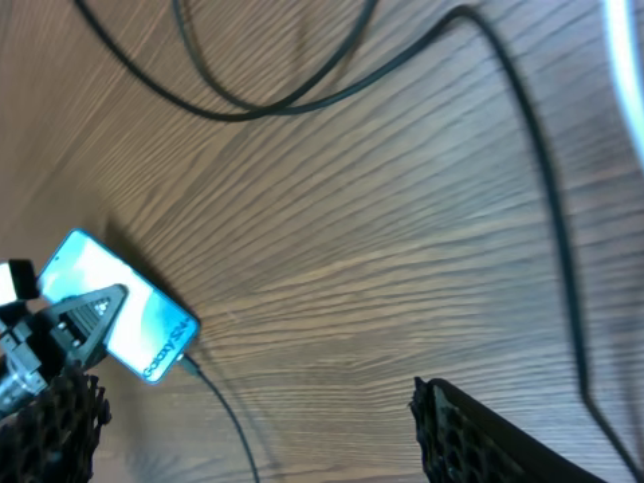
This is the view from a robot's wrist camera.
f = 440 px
Right now, the phone at column 152, row 334 is 13.4 inches from the gripper tips.
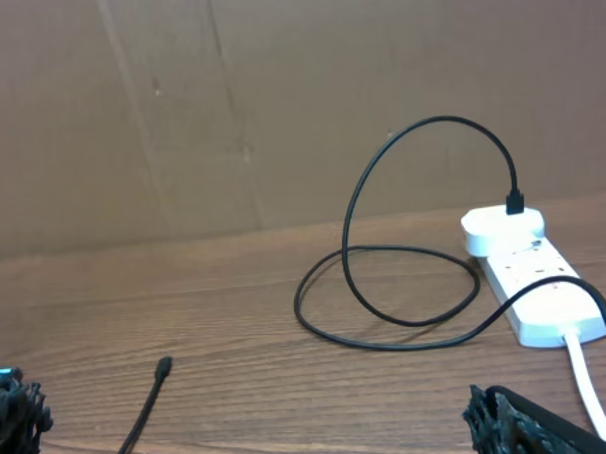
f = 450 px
Right now, the white plug adapter at column 509, row 245 is 15.3 inches from the gripper tips.
